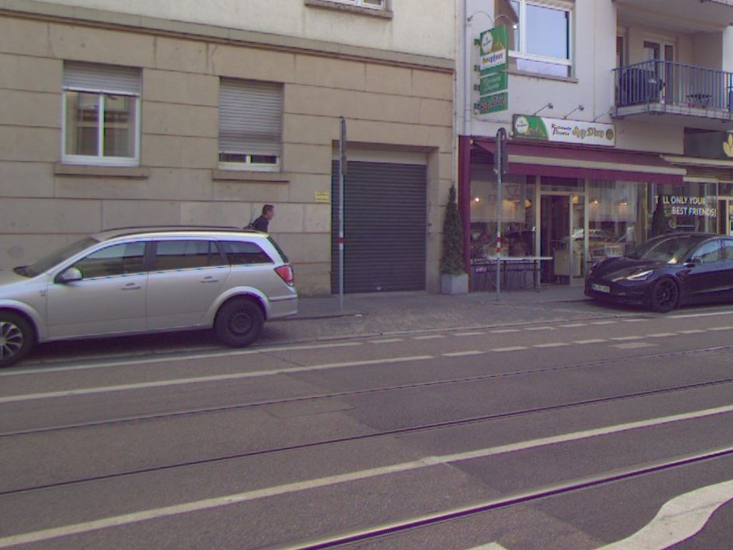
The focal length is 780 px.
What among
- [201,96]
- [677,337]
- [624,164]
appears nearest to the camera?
[677,337]

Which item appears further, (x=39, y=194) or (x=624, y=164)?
(x=624, y=164)

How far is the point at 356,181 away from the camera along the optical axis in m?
15.9

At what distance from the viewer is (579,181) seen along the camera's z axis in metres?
18.7

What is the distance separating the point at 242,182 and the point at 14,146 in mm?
3580

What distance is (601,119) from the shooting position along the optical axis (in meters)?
18.0

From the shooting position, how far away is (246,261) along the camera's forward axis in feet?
35.5

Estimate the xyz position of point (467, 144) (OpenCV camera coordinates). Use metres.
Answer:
(2.27, -2.78, 17.04)

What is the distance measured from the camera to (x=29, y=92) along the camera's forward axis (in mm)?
13109

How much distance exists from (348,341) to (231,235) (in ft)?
6.99

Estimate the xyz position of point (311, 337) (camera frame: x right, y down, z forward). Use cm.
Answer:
(-71, 81, 1095)

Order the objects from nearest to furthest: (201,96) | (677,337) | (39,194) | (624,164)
1. (677,337)
2. (39,194)
3. (201,96)
4. (624,164)

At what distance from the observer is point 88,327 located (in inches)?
395

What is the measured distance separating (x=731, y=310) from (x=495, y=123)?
550 centimetres

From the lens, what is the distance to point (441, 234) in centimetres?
1630

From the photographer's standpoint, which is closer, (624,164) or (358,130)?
(358,130)

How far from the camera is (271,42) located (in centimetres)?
1456

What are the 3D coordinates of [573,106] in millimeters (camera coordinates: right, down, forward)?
(4883, -3821, 17735)

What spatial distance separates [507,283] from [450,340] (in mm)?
7062

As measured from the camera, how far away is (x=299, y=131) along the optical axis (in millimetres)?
14984

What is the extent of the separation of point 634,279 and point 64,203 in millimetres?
9951

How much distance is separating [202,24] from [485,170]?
276 inches

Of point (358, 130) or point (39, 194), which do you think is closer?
point (39, 194)
